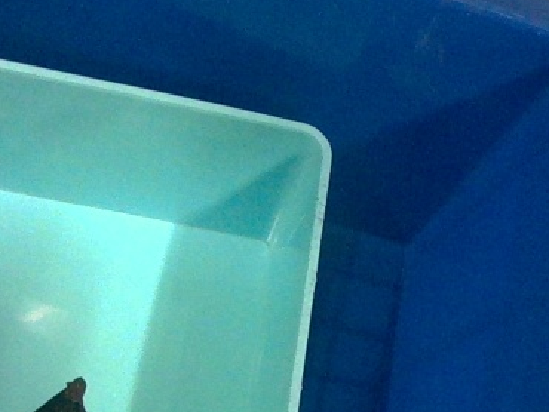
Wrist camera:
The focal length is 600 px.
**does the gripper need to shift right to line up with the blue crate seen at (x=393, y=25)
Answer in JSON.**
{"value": true}

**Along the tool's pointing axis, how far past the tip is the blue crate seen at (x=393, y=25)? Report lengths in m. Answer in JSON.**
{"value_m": 0.160}

